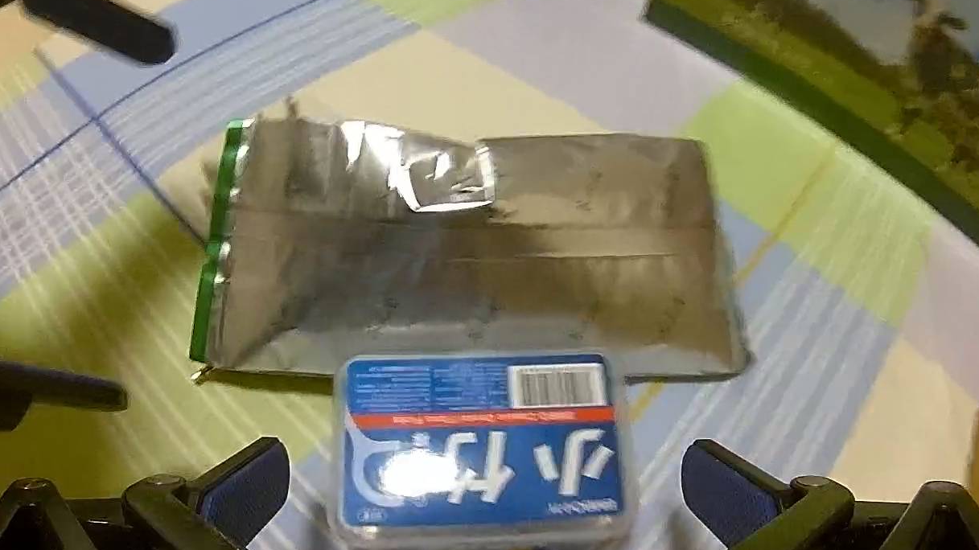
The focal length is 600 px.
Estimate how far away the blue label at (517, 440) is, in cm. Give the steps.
Real span: about 7.4 cm
Endpoints: (343, 444), (618, 438)
Span in the image = sqrt((618 - 343)^2 + (444 - 438)^2) = 275 px
Distance = focal length * real span / span in the image = 600 * 7.4 / 275 = 16.1 cm
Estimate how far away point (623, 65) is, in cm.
31.1
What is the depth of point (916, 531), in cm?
6.5
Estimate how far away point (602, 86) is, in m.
0.298
